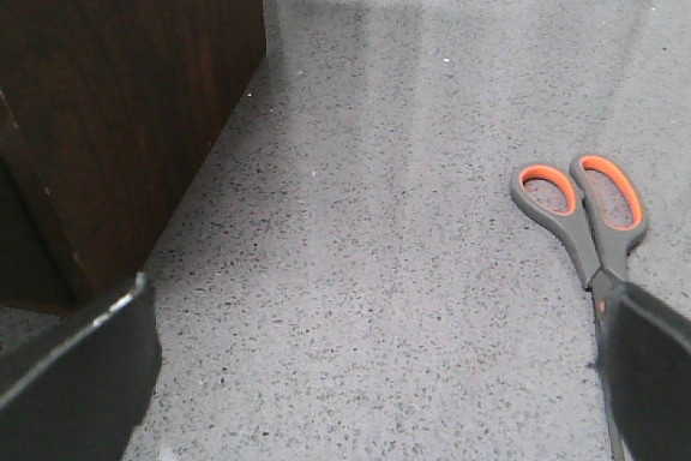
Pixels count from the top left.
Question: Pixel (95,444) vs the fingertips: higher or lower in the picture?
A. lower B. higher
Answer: A

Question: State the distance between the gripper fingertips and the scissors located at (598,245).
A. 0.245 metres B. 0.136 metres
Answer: A

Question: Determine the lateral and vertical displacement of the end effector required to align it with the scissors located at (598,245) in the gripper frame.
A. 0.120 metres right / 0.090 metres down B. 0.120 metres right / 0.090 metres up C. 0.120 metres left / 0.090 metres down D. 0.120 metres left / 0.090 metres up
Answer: A

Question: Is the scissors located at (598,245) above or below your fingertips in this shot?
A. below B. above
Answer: B

